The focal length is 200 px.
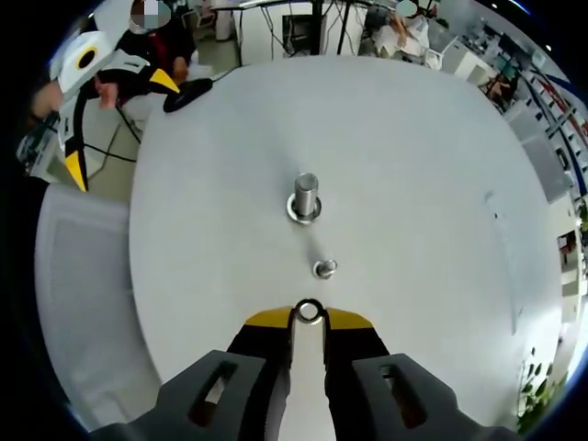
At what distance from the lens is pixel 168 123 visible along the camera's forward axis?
26.6cm

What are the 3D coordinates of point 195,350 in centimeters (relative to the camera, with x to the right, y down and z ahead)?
(-12.0, 14.2, 16.3)

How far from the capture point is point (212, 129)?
10.03 inches

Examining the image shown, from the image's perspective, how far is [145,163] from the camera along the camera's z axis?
239mm

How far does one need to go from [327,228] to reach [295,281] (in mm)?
66

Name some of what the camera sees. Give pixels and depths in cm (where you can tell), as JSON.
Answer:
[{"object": "washer", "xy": [310, 310]}, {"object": "small bolt", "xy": [323, 268], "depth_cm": 19.2}]

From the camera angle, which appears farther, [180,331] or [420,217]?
[420,217]

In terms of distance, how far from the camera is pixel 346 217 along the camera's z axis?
8.40 inches

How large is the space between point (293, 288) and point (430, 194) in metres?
0.218

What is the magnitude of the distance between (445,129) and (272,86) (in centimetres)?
34.4

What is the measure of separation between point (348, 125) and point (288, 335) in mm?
279

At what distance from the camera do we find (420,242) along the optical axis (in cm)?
20.5

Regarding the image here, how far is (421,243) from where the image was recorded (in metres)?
0.205

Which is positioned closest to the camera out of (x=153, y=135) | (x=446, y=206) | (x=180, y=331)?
(x=180, y=331)

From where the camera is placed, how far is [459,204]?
22.3 centimetres

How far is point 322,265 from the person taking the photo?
0.195 m

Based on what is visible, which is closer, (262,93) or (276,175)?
(276,175)

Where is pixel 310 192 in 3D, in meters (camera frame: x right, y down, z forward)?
(0.008, -0.025, 0.150)
